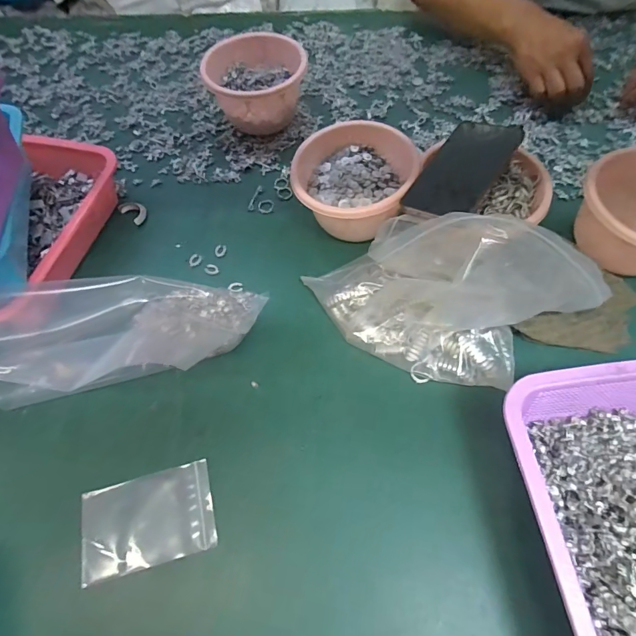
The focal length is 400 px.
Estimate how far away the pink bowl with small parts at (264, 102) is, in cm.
60.2
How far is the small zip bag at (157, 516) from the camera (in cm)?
37.8
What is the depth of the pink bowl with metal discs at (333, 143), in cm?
50.3
